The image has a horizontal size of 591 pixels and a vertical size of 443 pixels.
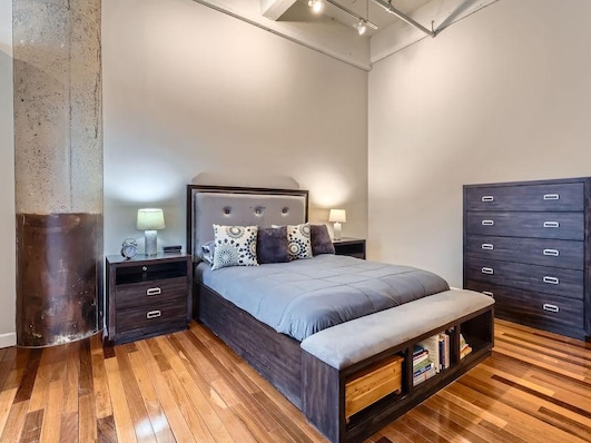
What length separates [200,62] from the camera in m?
3.50

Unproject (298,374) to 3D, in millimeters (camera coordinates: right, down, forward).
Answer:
(20, 825, 1717)

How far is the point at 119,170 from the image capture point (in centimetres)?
306

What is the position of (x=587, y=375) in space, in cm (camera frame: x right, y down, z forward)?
(189, 100, 198)

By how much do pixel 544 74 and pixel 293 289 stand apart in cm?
323

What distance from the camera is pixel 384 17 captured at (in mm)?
4416

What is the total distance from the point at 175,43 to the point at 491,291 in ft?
13.3

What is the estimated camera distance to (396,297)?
211cm

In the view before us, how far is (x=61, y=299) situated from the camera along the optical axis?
8.83ft

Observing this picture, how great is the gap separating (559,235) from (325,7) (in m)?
3.89

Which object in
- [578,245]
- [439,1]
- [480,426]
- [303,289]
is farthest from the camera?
[439,1]

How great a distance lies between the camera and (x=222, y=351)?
2475 mm

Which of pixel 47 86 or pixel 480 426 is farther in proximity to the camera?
pixel 47 86

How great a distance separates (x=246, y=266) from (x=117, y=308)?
41.9 inches

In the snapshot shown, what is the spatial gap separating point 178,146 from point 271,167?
114 centimetres

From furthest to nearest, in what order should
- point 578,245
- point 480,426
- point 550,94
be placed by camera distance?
1. point 550,94
2. point 578,245
3. point 480,426

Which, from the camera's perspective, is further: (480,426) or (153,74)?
(153,74)

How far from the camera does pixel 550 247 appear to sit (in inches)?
105

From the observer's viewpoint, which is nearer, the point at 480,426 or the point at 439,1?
the point at 480,426

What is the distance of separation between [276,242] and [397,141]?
2534 mm

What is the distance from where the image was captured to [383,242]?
4.78 m

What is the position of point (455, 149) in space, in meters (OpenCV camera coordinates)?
(1.95, -0.87, 3.80)

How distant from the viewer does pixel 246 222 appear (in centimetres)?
365
